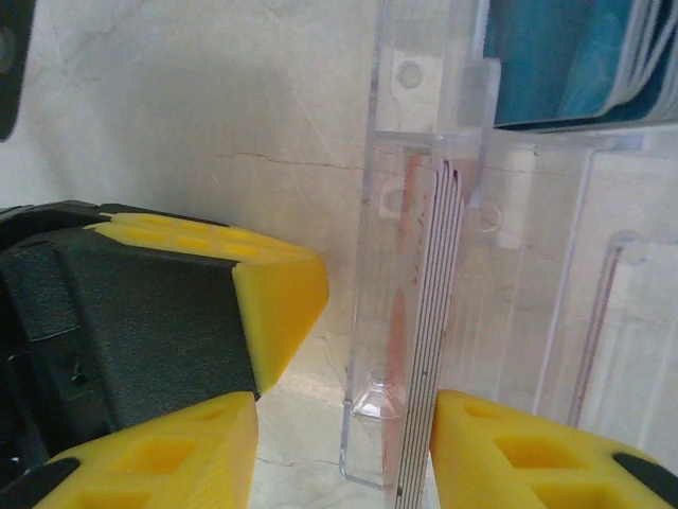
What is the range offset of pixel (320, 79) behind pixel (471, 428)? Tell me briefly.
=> By about 0.058m.
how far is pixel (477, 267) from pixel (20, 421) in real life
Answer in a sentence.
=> The distance is about 0.124m.
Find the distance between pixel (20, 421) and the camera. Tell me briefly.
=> 0.089m.
